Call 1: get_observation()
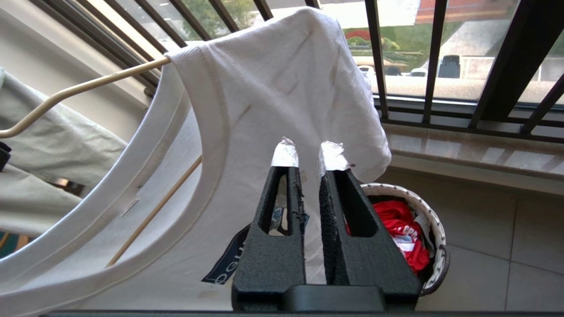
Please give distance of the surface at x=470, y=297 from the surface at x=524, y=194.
41.0 centimetres

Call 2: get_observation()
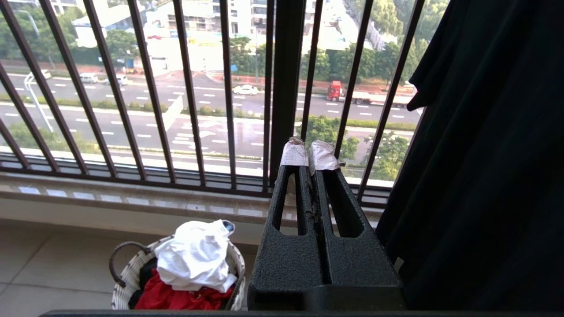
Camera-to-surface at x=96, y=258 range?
128.1 centimetres

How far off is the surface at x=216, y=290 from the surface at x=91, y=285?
75.9 centimetres

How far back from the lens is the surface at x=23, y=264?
125.8 centimetres

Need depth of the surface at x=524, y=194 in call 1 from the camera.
100.1 centimetres

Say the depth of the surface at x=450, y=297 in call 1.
101.4 centimetres

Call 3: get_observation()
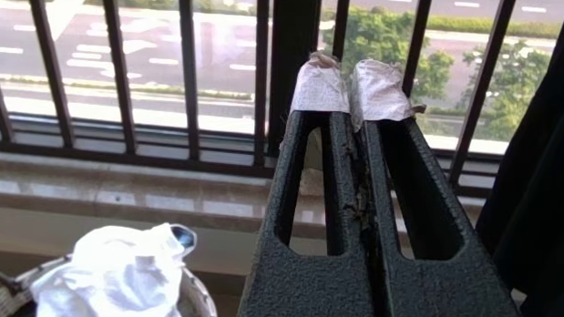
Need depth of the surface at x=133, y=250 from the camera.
89.3 centimetres

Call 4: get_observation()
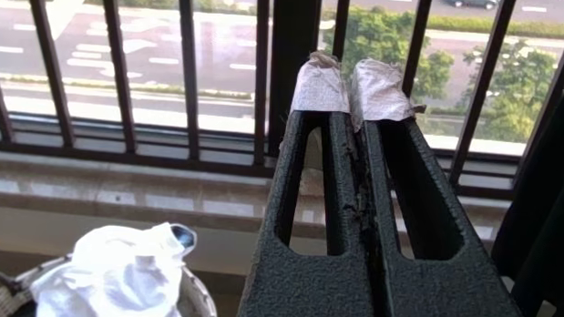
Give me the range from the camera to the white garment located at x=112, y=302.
84.4 centimetres

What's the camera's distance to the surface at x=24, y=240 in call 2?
133.7 centimetres

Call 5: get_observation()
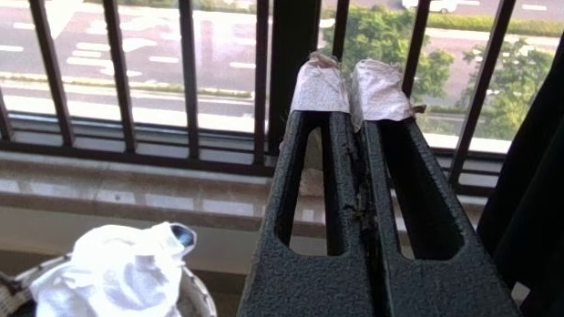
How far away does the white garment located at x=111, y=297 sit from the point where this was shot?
84.5 centimetres

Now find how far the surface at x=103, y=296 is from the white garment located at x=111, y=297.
1.4 centimetres

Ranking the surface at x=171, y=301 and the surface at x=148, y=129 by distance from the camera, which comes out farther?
the surface at x=148, y=129

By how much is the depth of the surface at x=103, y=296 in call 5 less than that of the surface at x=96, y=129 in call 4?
49.2 centimetres

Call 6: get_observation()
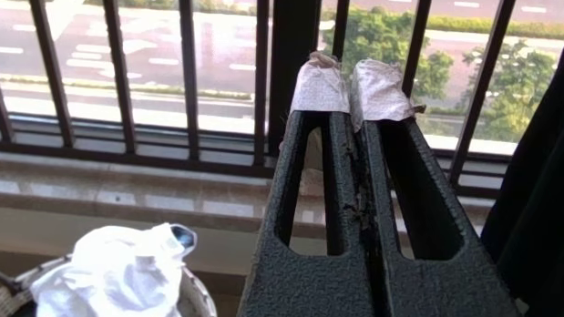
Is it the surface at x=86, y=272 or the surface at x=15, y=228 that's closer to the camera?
the surface at x=86, y=272

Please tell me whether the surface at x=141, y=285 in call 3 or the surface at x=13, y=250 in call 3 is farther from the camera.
the surface at x=13, y=250 in call 3

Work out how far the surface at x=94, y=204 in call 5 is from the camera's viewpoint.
130.8 centimetres

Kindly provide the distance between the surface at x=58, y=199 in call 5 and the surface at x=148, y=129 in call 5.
24.8 centimetres

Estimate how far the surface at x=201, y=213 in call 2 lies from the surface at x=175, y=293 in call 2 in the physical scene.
50.8 centimetres

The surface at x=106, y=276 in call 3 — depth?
85.5 centimetres

